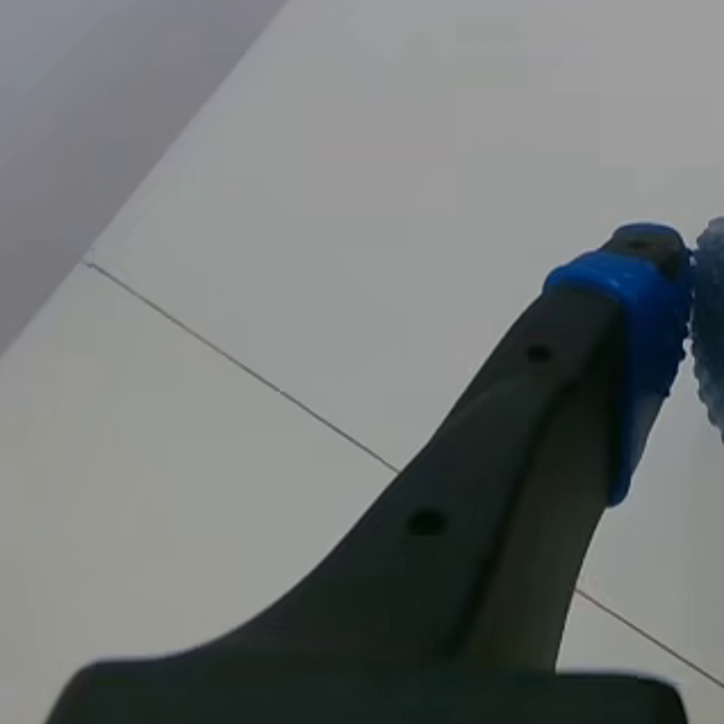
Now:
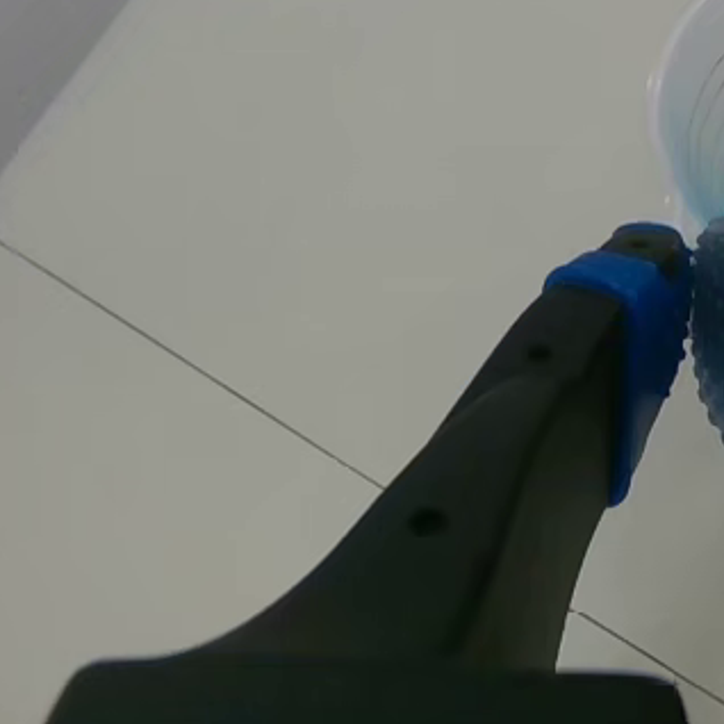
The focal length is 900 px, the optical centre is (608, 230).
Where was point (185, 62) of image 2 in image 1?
[289, 119]
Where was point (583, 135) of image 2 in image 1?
[665, 198]
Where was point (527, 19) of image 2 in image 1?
[612, 90]
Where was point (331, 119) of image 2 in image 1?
[426, 176]
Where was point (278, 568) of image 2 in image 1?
hidden
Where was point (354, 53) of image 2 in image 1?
[448, 116]
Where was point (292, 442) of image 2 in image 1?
[385, 474]
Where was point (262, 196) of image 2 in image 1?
[360, 245]
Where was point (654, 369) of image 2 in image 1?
on the gripper
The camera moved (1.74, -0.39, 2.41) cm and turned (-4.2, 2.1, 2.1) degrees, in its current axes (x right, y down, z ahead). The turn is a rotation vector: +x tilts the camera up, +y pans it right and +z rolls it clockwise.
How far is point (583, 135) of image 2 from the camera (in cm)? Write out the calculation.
In image 1: (665, 198)
Lens distortion: small
Without the rotation = (665, 198) rotated by (4.2, -2.1, -2.1) degrees = (630, 130)
Parallax in x = 630 - 583 = 47 px
Pixels from centre = 630 - 608 = 22 px
Depth = (focal length · move right - pixels from centre · move ahead) / parallax = (900 · 1.74 - 22 · 2.41) / 47 = (1566 - 53.02) / 47 = 1512.98 / 47 = 32.2 cm
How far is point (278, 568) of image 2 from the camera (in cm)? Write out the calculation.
In image 1: hidden, so can't triangulate
Depth by eye ≈ 28.6 cm
